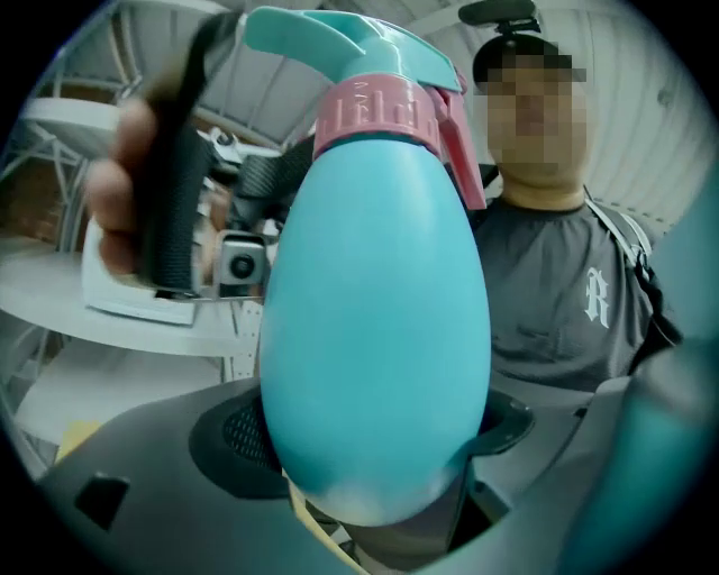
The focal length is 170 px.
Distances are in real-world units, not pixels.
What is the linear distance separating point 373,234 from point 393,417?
5.7cm

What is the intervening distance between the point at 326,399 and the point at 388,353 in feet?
0.082

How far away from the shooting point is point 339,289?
0.050m

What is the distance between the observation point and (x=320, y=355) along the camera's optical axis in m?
0.049

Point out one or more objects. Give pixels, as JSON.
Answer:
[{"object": "ribbed pink collar", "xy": [378, 113]}]

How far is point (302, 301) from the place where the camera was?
5.4 centimetres

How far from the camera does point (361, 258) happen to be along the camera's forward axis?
0.050m

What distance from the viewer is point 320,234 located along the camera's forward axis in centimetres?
5.5

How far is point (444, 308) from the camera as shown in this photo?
1.95 inches

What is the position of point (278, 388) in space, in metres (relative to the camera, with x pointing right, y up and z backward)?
(-0.034, -0.040, -0.057)

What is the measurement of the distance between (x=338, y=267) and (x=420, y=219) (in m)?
0.031

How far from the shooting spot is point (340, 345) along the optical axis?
0.157 feet

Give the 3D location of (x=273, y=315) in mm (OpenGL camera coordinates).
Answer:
(-36, -11, -63)

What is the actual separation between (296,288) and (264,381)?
0.047m

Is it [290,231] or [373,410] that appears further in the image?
[290,231]

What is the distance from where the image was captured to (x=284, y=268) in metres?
0.062
